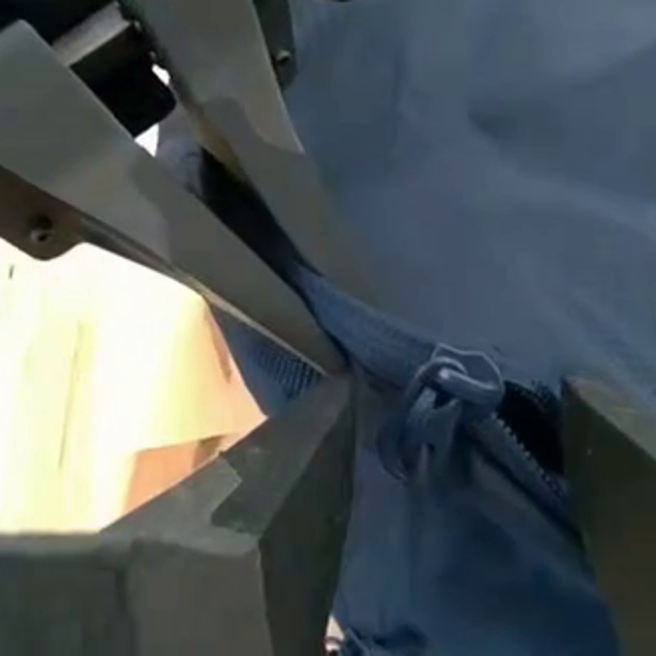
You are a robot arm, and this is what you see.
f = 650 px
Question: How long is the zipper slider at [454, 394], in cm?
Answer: 2.7

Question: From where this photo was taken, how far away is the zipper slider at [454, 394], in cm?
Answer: 11.2

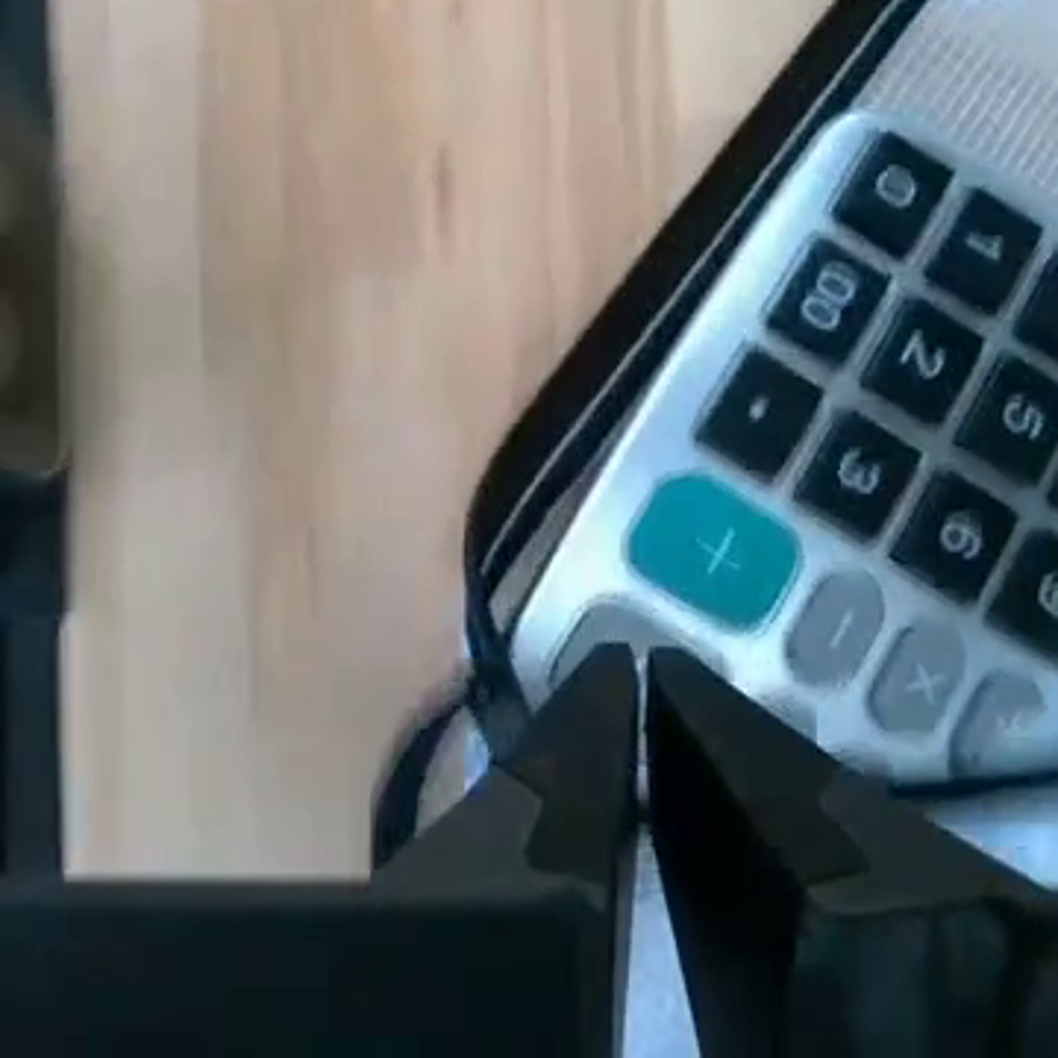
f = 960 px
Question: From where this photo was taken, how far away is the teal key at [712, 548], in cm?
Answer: 13.3

